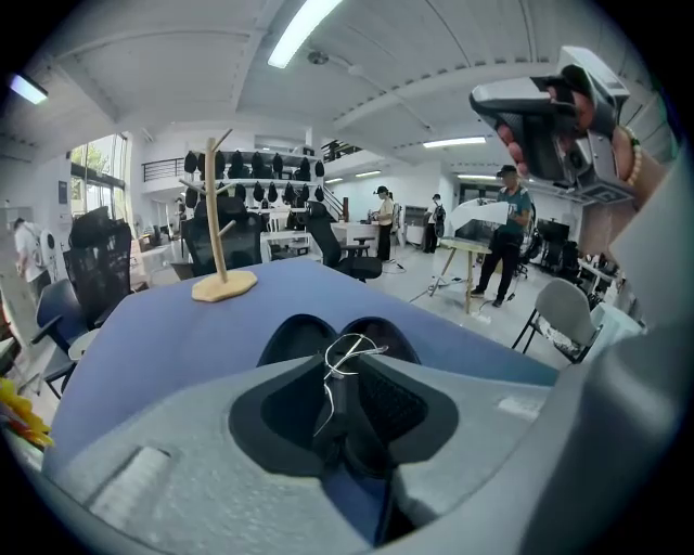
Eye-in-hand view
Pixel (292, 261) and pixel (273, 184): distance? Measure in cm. 207.4
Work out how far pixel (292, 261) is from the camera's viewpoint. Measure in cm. 55.6
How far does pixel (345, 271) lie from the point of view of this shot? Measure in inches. 57.0
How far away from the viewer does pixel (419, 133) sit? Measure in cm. 279.6
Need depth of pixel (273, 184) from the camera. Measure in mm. 2029
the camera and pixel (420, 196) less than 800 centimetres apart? Yes.
